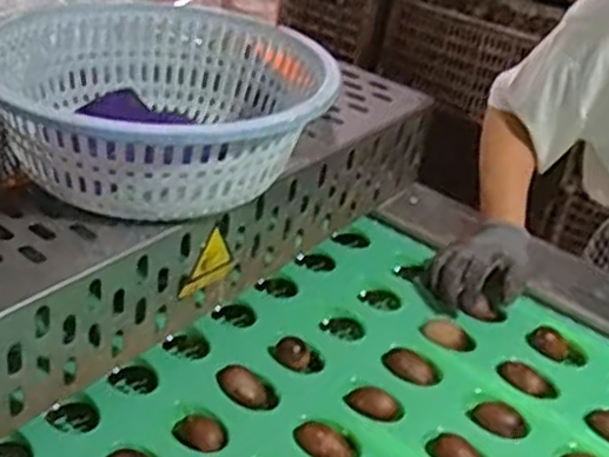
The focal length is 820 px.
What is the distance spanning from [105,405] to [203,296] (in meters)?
0.15

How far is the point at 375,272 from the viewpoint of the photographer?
3.524ft

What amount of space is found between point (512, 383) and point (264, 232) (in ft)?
1.01

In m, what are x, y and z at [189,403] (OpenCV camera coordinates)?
(-0.118, 0.176, 0.835)

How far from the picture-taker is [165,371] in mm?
861

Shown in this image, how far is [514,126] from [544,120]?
0.161 ft

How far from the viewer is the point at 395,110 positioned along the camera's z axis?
110.9cm

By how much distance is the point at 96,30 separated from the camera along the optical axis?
3.082ft

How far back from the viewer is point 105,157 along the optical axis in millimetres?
704

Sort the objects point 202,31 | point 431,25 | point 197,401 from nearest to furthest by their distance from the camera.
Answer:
point 197,401, point 202,31, point 431,25

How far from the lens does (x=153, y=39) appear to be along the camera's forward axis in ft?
3.21

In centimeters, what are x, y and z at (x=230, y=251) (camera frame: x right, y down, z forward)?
(-8.2, 2.4, 89.3)

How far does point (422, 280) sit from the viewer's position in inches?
42.18

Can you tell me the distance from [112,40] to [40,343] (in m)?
0.41

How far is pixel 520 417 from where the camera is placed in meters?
0.88

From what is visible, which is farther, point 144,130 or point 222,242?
point 222,242

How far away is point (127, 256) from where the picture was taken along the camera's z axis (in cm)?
74.9

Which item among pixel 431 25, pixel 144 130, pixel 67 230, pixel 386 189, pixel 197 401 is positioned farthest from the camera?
pixel 431 25

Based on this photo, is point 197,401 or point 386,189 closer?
point 197,401

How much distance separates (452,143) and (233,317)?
1129 mm

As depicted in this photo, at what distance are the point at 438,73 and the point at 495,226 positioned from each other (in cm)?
91.1

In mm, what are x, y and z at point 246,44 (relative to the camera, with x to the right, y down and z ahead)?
(-70, -221, 974)

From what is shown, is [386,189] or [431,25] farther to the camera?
[431,25]
